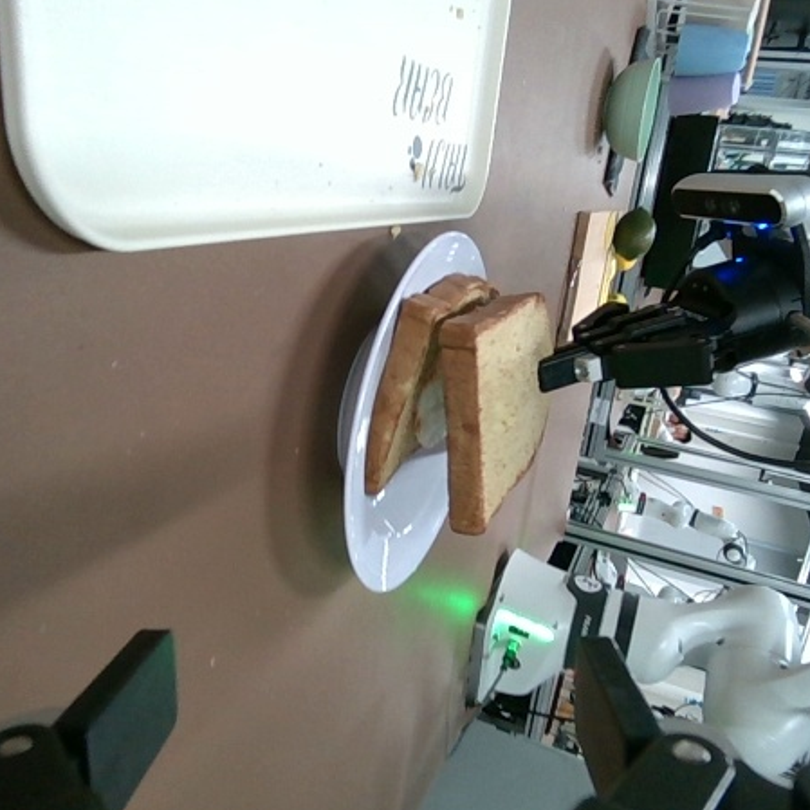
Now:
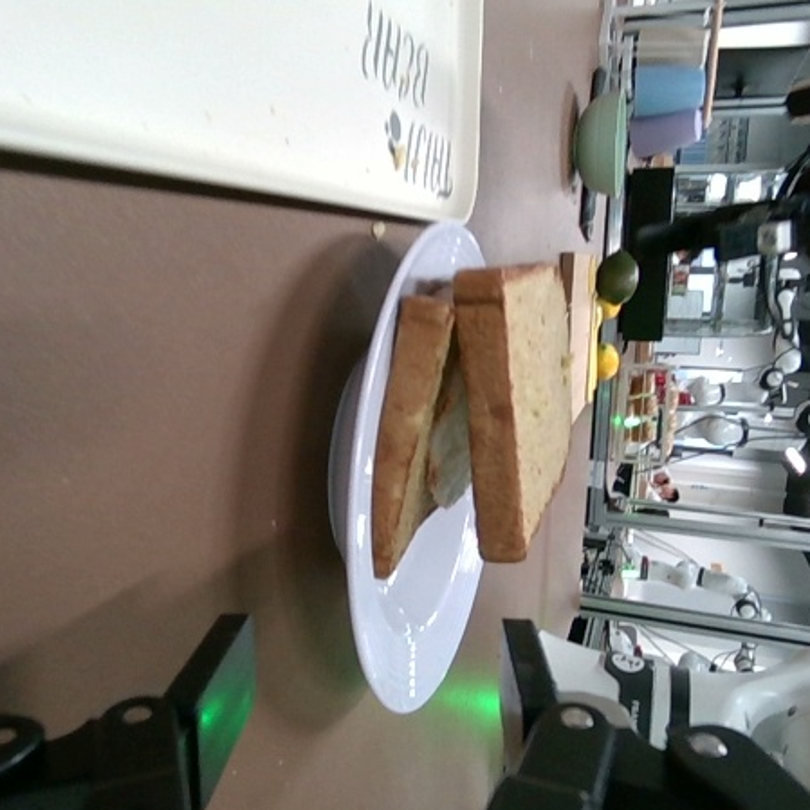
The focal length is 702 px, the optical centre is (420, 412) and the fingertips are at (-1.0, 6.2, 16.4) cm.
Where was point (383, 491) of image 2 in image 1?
[377, 434]
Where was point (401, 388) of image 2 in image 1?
[396, 364]
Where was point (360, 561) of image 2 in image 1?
[355, 484]
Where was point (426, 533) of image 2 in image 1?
[409, 466]
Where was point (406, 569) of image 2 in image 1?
[391, 490]
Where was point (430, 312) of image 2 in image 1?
[421, 313]
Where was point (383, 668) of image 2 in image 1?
[365, 559]
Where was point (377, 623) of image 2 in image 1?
[365, 527]
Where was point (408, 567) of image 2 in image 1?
[393, 489]
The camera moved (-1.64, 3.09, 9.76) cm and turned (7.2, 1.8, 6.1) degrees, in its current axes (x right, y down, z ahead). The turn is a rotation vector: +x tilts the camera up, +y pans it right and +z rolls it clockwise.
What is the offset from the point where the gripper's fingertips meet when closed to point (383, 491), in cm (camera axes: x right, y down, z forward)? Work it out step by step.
Match in image 1: (377, 434)
Lens distortion: small
Without the rotation = (377, 434) rotated by (-7.2, -1.8, -6.1) degrees = (362, 529)
Parallax in y = 529 - 491 = 38 px
Pixels from centre = 529 - 412 = 117 px
Depth = (focal length * move down - pixels from centre * move ahead) / parallax = (702 * 3.09 - 117 * 9.76) / 38 = (2169.18 - 1141.92) / 38 = 1027.26 / 38 = 27.0 cm
Right of the camera = (x - centre x) * depth / focal length = (383 - 420) * 27.0 / 702 = -1.4 cm
Down from the camera = (y - centre y) * depth / focal length = (491 - 412) * 27.0 / 702 = 3.0 cm
Offset = (right, down, depth) - fingertips = (-1.4, 3.0, 27.0) - (-1.0, 6.2, 16.4) = (-0.4, -3.2, 10.6) cm
Between the fingers? no
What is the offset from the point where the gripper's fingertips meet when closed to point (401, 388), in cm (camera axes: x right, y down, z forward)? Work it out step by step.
Match in image 1: (396, 364)
Lens distortion: small
Without the rotation = (396, 364) rotated by (-7.2, -1.8, -6.1) degrees = (374, 456)
Parallax in y = 456 - 388 = 68 px
Pixels from centre = 456 - 412 = 44 px
Depth = (focal length * move down - pixels from centre * move ahead) / parallax = (702 * 3.09 - 44 * 9.76) / 68 = (2169.18 - 429.44) / 68 = 1739.74 / 68 = 25.6 cm
Right of the camera = (x - centre x) * depth / focal length = (401 - 420) * 25.6 / 702 = -0.7 cm
Down from the camera = (y - centre y) * depth / focal length = (388 - 412) * 25.6 / 702 = -0.9 cm
Offset = (right, down, depth) - fingertips = (-0.7, -0.9, 25.6) - (-1.0, 6.2, 16.4) = (0.3, -7.1, 9.2) cm
Between the fingers? no
